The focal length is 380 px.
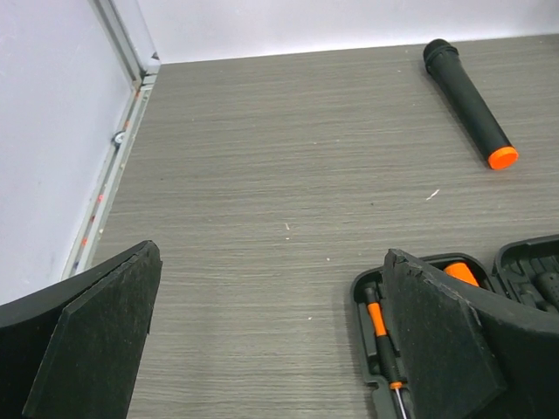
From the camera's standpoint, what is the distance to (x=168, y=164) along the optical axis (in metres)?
0.551

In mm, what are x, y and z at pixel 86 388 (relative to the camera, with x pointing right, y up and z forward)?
(-47, -43, 90)

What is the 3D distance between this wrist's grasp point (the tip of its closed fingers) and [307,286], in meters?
0.280

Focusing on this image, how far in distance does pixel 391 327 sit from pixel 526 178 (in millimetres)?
276

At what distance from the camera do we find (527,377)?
0.063 meters

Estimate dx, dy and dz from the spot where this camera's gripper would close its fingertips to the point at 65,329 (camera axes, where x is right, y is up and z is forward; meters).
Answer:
(-0.043, -0.007, -0.069)

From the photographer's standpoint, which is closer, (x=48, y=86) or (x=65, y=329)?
(x=65, y=329)

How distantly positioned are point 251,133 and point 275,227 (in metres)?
0.171

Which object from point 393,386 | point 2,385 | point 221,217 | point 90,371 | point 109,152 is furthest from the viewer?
point 109,152

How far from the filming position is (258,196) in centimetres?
49.8

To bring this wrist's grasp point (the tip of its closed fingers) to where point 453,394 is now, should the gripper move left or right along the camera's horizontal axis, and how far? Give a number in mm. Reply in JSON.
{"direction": "right", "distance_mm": 45}

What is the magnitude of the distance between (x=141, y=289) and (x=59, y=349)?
0.048 meters

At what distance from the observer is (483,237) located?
0.431 m

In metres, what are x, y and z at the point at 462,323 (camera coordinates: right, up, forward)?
(0.041, -0.026, 0.085)

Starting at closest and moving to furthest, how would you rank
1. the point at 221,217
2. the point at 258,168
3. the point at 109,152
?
the point at 221,217 → the point at 258,168 → the point at 109,152

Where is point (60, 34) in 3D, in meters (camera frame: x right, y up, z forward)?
(-0.303, 0.242, 0.517)

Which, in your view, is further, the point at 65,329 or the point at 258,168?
the point at 258,168

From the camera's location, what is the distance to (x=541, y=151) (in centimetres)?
49.2

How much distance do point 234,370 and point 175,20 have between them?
1.933 feet

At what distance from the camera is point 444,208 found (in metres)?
0.459

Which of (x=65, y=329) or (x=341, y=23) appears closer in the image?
(x=65, y=329)

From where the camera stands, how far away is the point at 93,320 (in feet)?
0.306

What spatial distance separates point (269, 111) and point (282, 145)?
78 millimetres

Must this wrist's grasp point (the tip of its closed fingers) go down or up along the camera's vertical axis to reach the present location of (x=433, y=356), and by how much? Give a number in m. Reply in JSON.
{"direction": "down", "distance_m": 0.021}

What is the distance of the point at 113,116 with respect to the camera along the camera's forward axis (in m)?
0.647

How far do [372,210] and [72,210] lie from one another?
1.355ft

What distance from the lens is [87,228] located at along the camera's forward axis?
517 mm
